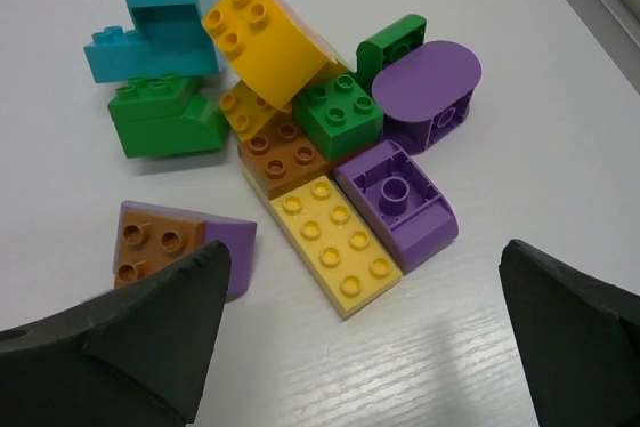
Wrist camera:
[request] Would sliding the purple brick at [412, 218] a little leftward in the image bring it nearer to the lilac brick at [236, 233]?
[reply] Yes.
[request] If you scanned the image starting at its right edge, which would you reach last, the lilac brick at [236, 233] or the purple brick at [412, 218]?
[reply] The lilac brick.
